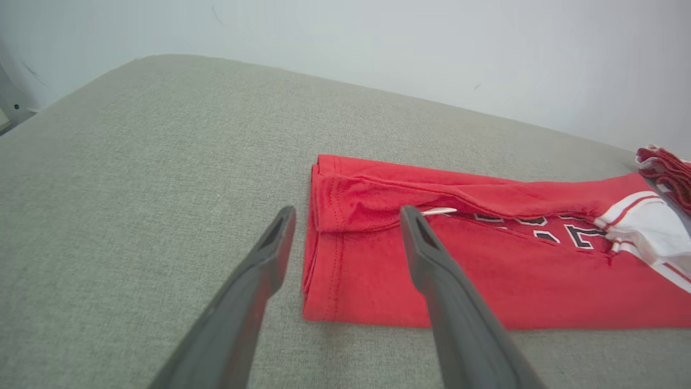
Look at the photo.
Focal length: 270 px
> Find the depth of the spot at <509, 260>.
0.190 m
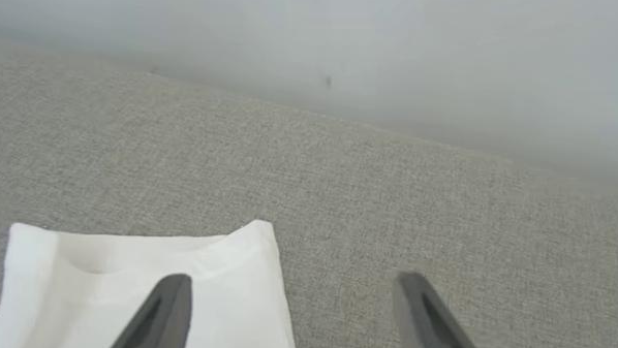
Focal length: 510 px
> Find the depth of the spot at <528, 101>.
0.404 m
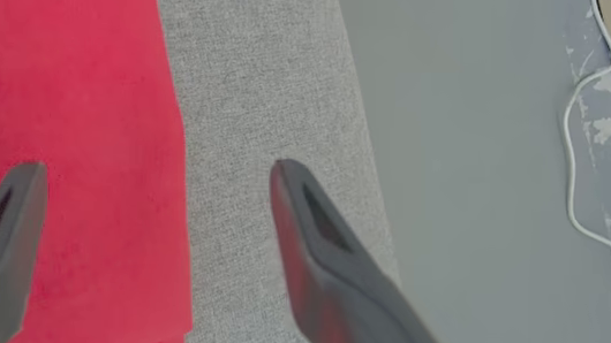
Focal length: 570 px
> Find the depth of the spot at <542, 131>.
1.047 m
